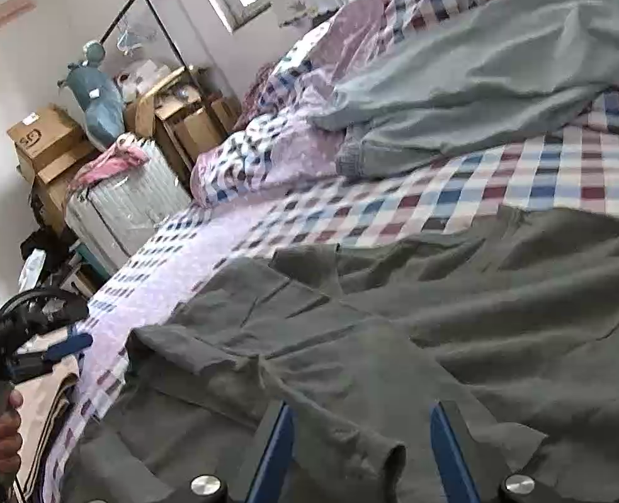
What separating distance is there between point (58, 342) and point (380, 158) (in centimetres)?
47.8

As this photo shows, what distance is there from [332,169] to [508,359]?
509mm

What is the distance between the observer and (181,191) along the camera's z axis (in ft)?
5.084

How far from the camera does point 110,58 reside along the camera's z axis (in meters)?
1.610

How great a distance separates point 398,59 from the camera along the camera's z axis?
2.112 ft

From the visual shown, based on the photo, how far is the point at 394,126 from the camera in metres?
0.565

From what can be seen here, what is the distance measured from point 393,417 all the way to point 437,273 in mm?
145

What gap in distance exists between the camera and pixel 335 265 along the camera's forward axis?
1.236 ft

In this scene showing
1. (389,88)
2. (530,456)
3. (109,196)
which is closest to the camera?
(530,456)

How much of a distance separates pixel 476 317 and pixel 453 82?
1.486 ft

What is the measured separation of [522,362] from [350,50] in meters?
0.795

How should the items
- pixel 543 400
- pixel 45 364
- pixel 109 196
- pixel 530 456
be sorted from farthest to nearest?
pixel 109 196
pixel 45 364
pixel 543 400
pixel 530 456

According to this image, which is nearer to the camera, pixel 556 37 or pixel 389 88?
pixel 556 37

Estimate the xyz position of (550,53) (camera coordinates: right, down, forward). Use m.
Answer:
(0.344, -0.320, 0.450)

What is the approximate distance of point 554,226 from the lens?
24.9 cm

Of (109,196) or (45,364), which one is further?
(109,196)

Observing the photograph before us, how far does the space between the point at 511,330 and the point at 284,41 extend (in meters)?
1.487

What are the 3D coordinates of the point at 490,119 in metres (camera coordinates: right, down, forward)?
(0.244, -0.194, 0.483)

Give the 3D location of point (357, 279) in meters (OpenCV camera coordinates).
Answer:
(0.042, 0.024, 0.338)

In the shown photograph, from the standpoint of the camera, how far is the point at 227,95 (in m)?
1.692

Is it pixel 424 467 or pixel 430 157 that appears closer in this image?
pixel 424 467

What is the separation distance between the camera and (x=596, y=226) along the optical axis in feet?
0.755

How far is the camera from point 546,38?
457 mm
